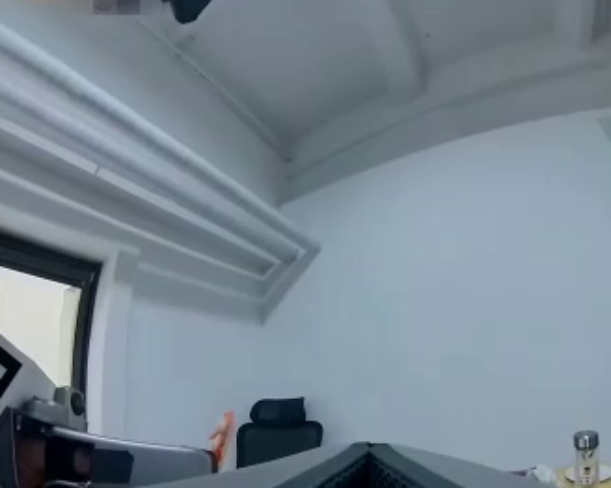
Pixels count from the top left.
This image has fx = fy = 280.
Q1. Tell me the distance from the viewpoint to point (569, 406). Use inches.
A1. Approximately 28.1 in.

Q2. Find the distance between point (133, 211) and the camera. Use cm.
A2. I'd say 154.2 cm.

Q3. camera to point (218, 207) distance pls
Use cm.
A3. I'd say 160.8 cm.

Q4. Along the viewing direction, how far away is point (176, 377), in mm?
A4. Approximately 1383 mm.

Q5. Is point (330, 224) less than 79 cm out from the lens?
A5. No.

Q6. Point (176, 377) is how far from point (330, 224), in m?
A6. Close to 1.311 m.

